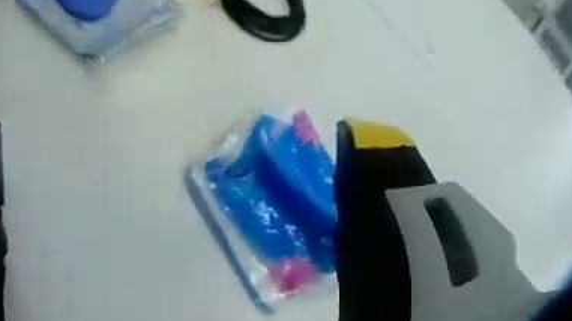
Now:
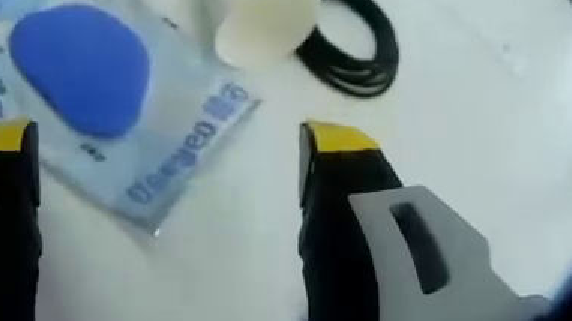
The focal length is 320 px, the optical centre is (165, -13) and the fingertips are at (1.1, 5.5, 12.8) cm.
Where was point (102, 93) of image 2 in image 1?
out of view
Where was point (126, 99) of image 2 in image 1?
[103, 3]
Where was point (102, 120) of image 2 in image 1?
[87, 11]
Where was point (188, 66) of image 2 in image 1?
out of view
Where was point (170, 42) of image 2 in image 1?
out of view
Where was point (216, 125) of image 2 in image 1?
[152, 20]
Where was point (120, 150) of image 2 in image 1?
[93, 28]
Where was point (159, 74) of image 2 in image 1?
out of view
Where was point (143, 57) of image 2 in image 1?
out of view
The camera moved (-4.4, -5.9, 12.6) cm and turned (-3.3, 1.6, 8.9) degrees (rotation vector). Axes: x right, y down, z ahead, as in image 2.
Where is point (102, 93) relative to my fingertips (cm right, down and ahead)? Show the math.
Same point in image 1: out of view, so can't triangulate
Depth ≈ 18.0 cm
Right of the camera ≈ -3.7 cm
Down from the camera ≈ 6.3 cm
Offset = (right, down, depth) − fingertips = (-3.7, 6.3, 18.0) − (1.1, 5.5, 12.8) = (-4.8, 0.8, 5.2) cm
Is that point where the fingertips would close? no
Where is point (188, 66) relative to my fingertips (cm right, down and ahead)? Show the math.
Same point in image 1: out of view, so can't triangulate
Depth ≈ 19.4 cm
Right of the camera = (x − centre x) × depth ÷ focal length = (188 − 165) × 19.4 ÷ 320 = 1.4 cm
Down from the camera = (y − centre y) × depth ÷ focal length = (66 − (-13)) × 19.4 ÷ 320 = 4.8 cm
Offset = (right, down, depth) − fingertips = (1.4, 4.8, 19.4) − (1.1, 5.5, 12.8) = (0.3, -0.7, 6.6) cm
Is that point where the fingertips would close? no
